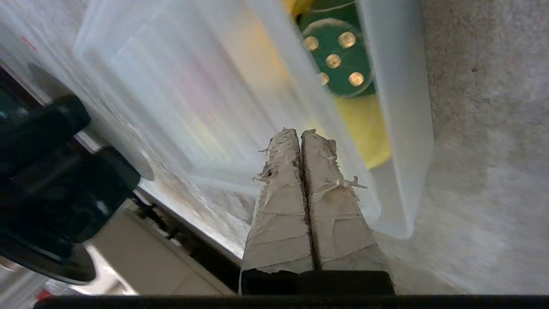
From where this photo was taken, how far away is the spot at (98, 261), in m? 1.243 m
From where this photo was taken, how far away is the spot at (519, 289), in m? 0.248 m
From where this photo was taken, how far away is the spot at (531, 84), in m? 0.144 m
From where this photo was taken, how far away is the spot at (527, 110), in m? 0.153 m
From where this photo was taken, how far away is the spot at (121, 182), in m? 1.073 m
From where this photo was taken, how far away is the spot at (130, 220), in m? 1.339 m
